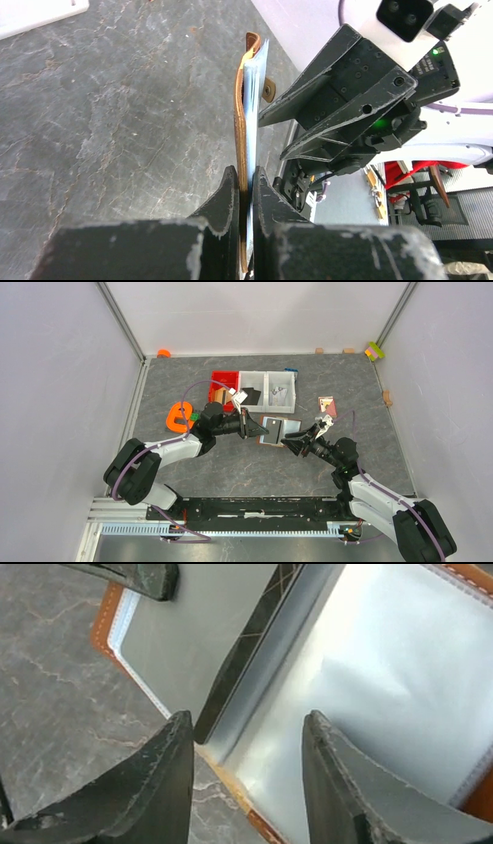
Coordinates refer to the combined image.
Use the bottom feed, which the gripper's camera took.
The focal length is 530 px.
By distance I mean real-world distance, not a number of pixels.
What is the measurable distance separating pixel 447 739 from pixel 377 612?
0.038 meters

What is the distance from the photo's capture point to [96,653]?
46.7cm

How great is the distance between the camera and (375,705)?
0.145 metres

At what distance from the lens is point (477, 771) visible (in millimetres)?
132

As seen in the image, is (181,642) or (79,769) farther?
(79,769)

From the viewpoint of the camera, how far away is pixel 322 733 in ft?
0.400

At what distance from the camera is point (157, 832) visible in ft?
0.290

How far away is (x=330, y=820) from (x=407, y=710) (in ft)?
0.187

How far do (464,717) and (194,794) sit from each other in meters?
0.229

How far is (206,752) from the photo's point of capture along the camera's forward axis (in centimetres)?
18.2

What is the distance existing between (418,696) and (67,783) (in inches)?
12.46

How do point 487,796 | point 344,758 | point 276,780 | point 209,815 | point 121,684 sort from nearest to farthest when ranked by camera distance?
point 344,758
point 487,796
point 276,780
point 209,815
point 121,684

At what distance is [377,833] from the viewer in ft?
0.223

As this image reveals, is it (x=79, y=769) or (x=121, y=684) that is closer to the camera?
(x=79, y=769)

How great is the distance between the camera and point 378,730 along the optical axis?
0.145 m

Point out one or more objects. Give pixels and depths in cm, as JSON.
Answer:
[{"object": "dark grey credit card", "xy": [227, 585], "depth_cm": 16.3}]

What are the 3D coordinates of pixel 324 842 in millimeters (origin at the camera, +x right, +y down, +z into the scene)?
(15, 26, 101)

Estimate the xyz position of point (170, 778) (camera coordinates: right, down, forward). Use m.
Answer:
(-0.014, 0.014, 0.101)
